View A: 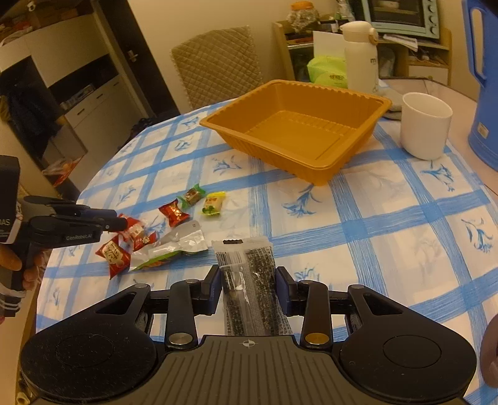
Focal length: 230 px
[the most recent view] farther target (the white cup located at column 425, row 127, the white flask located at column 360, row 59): the white flask
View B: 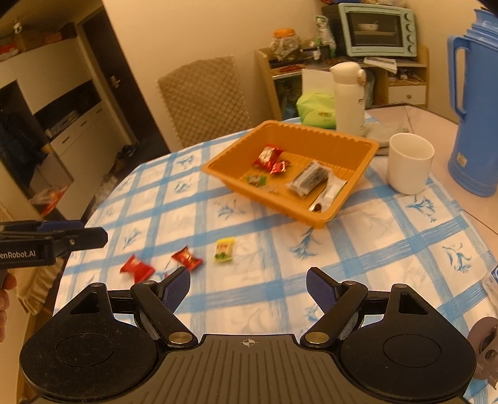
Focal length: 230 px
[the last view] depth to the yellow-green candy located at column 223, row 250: 357mm
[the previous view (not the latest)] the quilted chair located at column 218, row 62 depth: 996mm
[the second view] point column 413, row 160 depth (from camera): 281mm
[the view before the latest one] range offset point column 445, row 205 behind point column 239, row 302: 95mm
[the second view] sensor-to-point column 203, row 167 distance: 438mm
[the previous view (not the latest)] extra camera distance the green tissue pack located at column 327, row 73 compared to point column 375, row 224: 204mm
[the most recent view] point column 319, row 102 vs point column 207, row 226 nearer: point column 207, row 226
